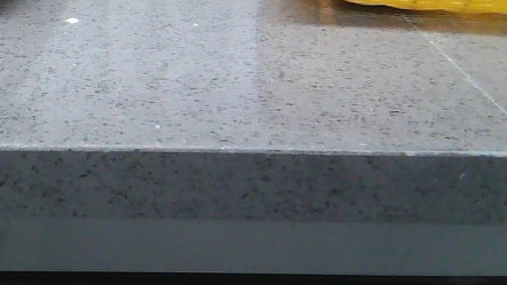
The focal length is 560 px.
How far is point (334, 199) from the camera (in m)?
0.26
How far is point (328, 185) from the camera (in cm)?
25.5
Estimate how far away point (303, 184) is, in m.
0.26
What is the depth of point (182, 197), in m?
0.26
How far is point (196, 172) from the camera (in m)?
0.25
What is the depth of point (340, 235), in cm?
29.2
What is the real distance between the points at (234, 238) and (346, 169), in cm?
7.5
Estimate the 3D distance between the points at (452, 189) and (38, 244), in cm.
20.5
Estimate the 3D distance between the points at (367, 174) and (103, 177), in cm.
11.9
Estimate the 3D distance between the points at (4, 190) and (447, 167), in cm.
20.0
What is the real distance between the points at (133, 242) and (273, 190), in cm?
8.4
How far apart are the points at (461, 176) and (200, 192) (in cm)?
11.7
